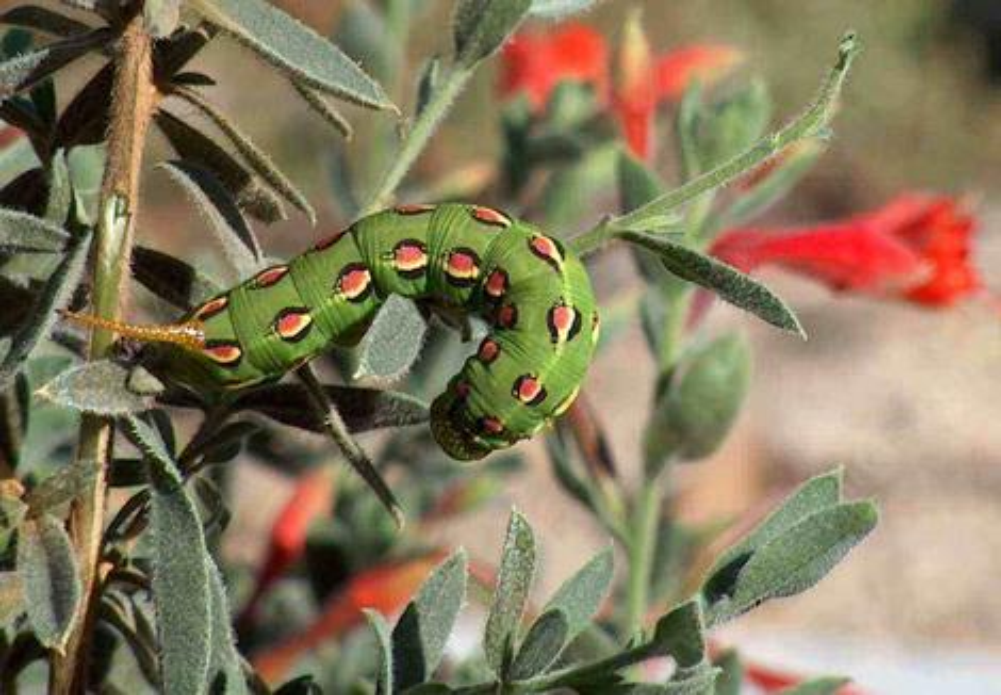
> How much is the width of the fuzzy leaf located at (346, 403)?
0.4 cm
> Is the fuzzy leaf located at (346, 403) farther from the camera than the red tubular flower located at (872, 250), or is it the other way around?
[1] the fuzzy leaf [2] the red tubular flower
[2] the red tubular flower
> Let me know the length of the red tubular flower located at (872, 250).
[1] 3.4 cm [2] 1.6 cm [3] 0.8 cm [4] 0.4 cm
[1] 3.4 cm
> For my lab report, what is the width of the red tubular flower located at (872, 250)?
1.1 cm
